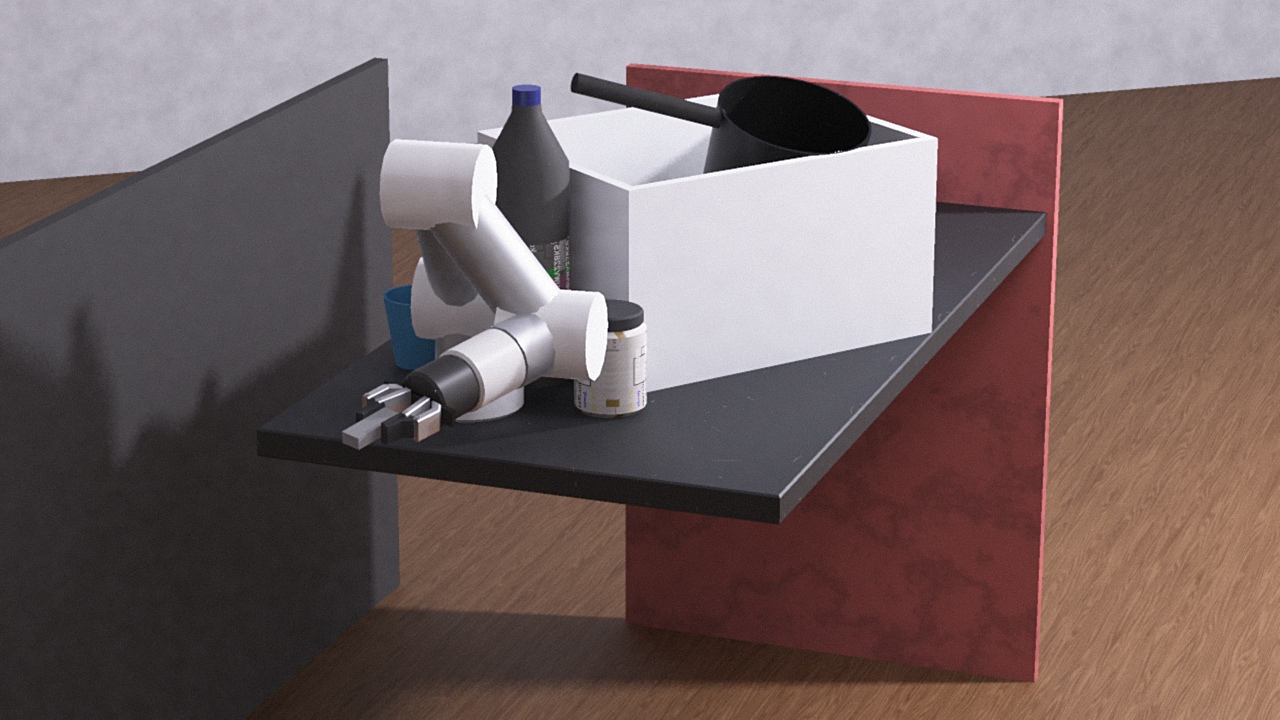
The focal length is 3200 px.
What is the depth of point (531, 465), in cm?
312.4
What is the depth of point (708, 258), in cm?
333.4
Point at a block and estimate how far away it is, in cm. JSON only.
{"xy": [366, 429], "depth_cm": 296.1}
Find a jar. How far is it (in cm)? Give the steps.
Location: (618, 366)
Opposite edges: (610, 300), (610, 417)
Size in the image = 417 − 300 = 117 px
Actual size ≈ 11.9 cm
Distance = focal length × actual size / size in the image = 3200 × 11.9 / 117 = 325.5 cm
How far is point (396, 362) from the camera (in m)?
3.42
